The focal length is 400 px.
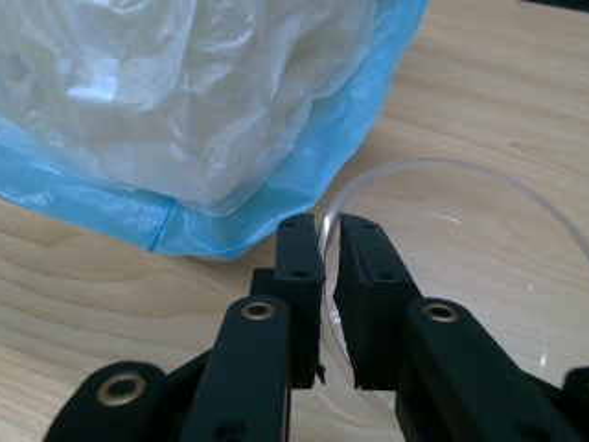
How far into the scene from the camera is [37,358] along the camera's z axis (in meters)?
0.18

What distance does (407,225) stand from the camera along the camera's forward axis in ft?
0.70

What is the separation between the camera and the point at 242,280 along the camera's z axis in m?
0.20

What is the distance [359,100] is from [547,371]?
0.462ft

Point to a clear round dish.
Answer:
(494, 267)

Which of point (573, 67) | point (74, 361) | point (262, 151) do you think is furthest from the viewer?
point (573, 67)

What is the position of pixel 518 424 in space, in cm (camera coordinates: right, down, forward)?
(2.7, 2.5, 4.8)

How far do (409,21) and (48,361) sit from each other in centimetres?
22.2

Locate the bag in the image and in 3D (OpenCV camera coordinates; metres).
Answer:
[161,102], at (-0.029, -0.026, 0.087)

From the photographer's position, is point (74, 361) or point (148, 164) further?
point (74, 361)

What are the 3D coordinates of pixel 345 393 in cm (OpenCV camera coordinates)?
(2.1, 7.2, 16.7)

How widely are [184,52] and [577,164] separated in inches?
9.42

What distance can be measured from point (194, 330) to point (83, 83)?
12.6 cm

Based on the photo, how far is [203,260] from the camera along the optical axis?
20.2cm

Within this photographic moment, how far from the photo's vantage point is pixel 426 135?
247 millimetres

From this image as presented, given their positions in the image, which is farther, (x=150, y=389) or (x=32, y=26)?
(x=32, y=26)

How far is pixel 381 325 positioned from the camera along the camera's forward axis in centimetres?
7.7

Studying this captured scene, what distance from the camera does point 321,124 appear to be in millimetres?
148

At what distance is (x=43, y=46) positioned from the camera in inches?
3.37
